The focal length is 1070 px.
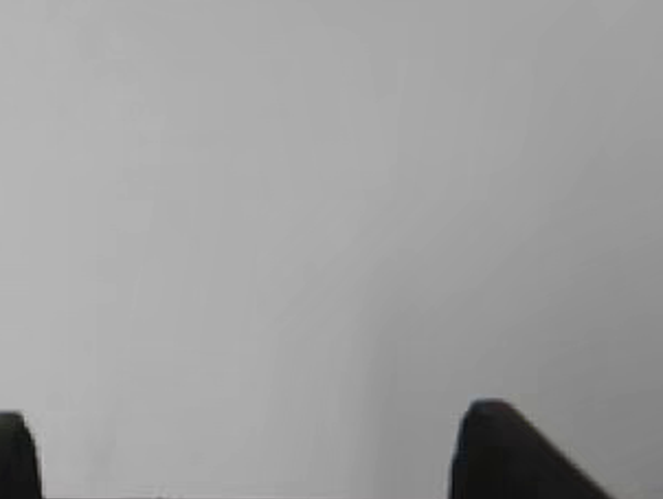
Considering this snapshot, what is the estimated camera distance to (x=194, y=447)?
0.974 ft

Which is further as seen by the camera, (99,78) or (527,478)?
(99,78)

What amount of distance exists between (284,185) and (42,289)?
0.074m

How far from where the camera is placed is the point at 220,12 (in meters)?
0.309

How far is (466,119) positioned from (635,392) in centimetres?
9.0

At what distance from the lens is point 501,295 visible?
1.007 ft

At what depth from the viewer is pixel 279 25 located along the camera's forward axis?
0.310 metres

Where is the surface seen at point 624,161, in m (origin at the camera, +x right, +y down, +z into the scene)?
(0.083, -0.025, 0.313)

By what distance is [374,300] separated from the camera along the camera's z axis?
11.97 inches

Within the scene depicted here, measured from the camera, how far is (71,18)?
306 millimetres

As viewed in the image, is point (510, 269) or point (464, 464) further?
point (510, 269)

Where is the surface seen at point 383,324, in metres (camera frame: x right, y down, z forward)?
(0.014, 0.021, 0.304)

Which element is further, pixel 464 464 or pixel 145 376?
pixel 145 376

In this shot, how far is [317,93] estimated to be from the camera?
309 mm

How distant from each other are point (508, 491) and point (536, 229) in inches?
8.47

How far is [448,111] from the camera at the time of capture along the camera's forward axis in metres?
0.311

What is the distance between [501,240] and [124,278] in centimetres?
10.7

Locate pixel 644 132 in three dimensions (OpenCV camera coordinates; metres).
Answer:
(0.089, -0.033, 0.314)

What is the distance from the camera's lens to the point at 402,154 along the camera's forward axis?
309mm

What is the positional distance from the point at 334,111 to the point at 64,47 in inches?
3.12
